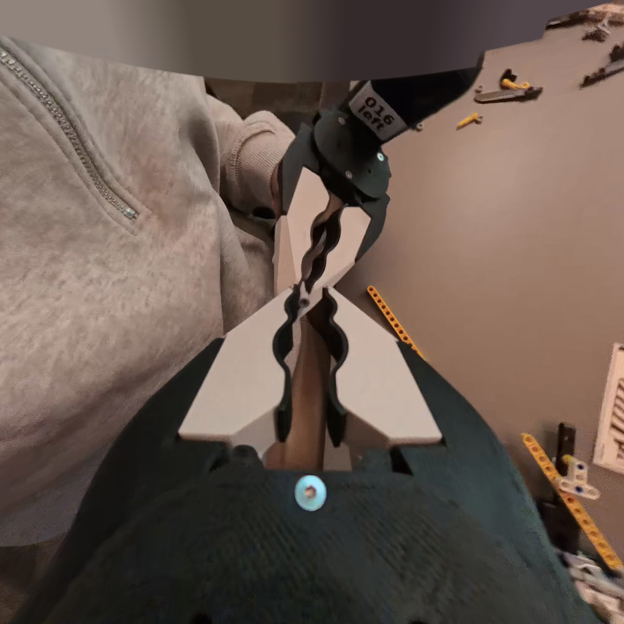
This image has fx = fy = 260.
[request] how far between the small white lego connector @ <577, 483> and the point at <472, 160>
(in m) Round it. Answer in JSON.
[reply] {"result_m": 0.31}
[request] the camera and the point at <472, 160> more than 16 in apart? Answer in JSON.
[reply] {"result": false}
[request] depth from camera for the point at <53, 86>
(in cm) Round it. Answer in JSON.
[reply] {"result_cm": 12}
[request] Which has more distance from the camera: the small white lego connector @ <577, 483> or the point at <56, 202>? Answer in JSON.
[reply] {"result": "small white lego connector @ <577, 483>"}
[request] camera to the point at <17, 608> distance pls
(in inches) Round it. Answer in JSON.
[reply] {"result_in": 44}
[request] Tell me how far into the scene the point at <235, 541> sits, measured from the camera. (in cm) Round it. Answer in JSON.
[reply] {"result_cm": 4}
